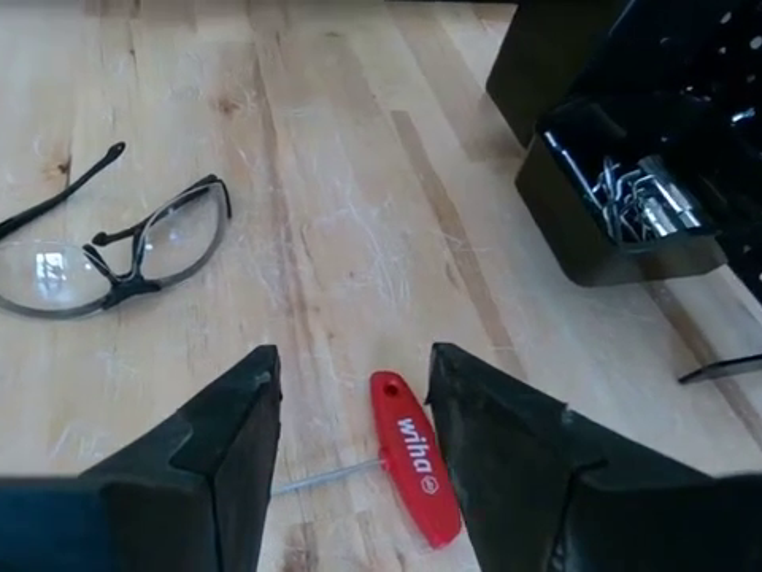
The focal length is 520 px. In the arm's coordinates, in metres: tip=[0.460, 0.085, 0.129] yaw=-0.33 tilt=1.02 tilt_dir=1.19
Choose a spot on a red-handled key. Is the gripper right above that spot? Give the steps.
Red-handled key: at (418, 453)
Going straight down, the gripper lands at: (305, 519)
Error right in the image ≈ 0.047 m
Error up in the image ≈ 0.023 m
Image right, in the arm's axes = (cos(yaw), sin(yaw)) = (cos(-0.33), sin(-0.33)) = (0.946, -0.324)
Image up, in the arm's axes = (-sin(yaw), cos(yaw)) = (0.324, 0.946)
Move = error right · image right + error up · image up = 0.047 · (0.946, -0.324) + 0.023 · (0.324, 0.946) = (0.052, 0.007) m
Target = tip + move = (0.460, 0.085) + (0.052, 0.007) = (0.512, 0.092) m
Distance to move = √(0.052² + 0.007²) = 0.052 m
Lined up (within 0.02 m)? 0.052 ≥ 0.02, so no
